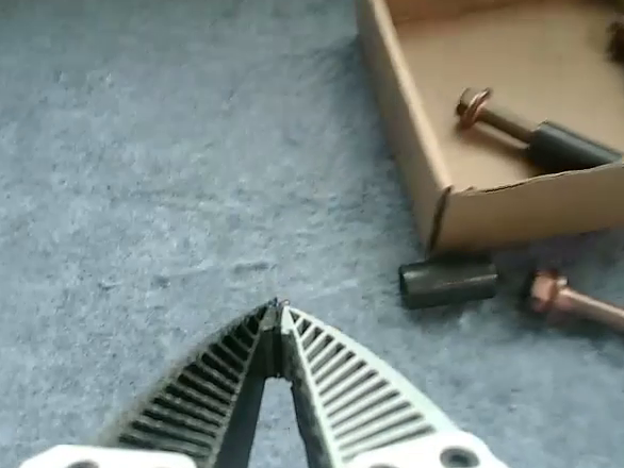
How far does the camera sit from pixel x=448, y=439? Answer in cm. Number only.
Answer:
7.9
what depth is the sleeve located at x=448, y=282 at
Answer in cm. Number only.
Answer:
18.4
depth of pixel x=329, y=21
Answer in cm. Number only.
Answer:
28.9
Tell me how far into the scene the box located at x=542, y=209 sits, measured from the camera. Answer in cm. Number only.
Answer:
18.1
Pixel x=593, y=368 or pixel x=553, y=63, farther from camera?
Answer:
pixel x=553, y=63
Identify the one closer to the camera: pixel x=58, y=94 or pixel x=10, y=261.
Answer:
pixel x=10, y=261
What's the distance from my viewpoint to pixel x=175, y=381? Answer in cm. Number only.
Answer:
9.6
